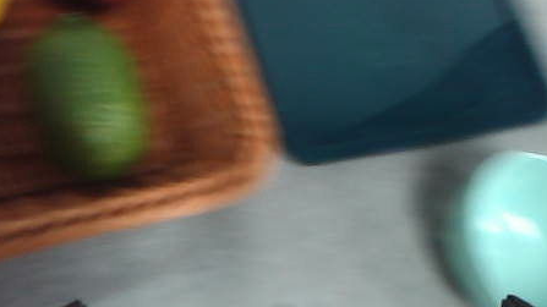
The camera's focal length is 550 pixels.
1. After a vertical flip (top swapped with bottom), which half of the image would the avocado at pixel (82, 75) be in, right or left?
left
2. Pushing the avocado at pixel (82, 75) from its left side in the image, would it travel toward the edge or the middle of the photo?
the middle
